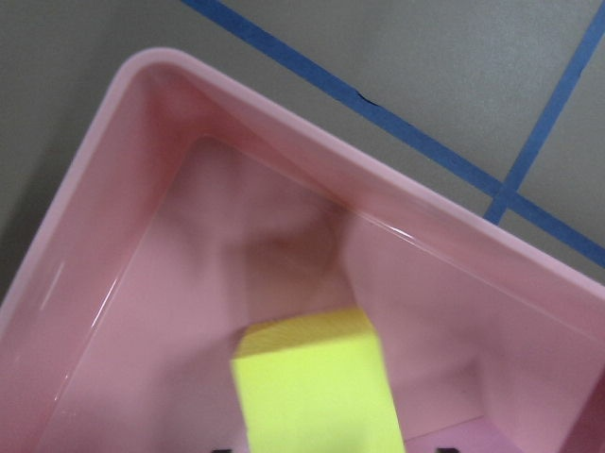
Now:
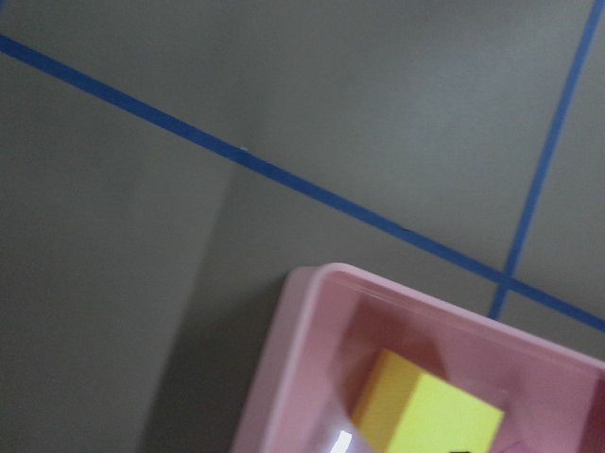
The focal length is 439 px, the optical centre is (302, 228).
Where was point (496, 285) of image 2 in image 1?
[492, 199]
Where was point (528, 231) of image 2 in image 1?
[549, 132]
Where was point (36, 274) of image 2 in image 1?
out of view
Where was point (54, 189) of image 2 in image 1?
out of view
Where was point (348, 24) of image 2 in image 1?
out of view
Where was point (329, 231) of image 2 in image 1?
[258, 88]
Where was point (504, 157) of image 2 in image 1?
[530, 19]
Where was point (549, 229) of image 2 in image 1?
[580, 134]
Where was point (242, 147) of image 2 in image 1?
out of view
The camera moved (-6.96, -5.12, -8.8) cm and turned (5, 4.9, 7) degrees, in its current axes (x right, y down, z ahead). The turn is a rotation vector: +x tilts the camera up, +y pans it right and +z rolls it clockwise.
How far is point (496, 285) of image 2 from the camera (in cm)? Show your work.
Same point in image 1: (492, 199)
Lens distortion: small
Without the rotation = (492, 199) rotated by (-5, -4.9, -7) degrees = (446, 218)
Shift in y = 218 - 285 = -67 px
Pixels from centre = 218 - 228 = -10 px
Depth = (focal length * move down - pixels from centre * move ahead) / shift = (439 * (-5.12) - (-10) * (-8.8)) / (-67) = (-2247.68 - 88) / (-67) = -2335.68 / (-67) = 34.9 cm
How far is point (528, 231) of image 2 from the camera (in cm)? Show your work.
Same point in image 1: (549, 132)
Lens distortion: small
Without the rotation = (549, 132) rotated by (-5, -4.9, -7) degrees = (488, 149)
Shift in y = 149 - 231 = -82 px
Pixels from centre = 149 - 228 = -79 px
Depth = (focal length * move down - pixels from centre * move ahead) / shift = (439 * (-5.12) - (-79) * (-8.8)) / (-82) = (-2247.68 - 695.2) / (-82) = -2942.88 / (-82) = 35.9 cm
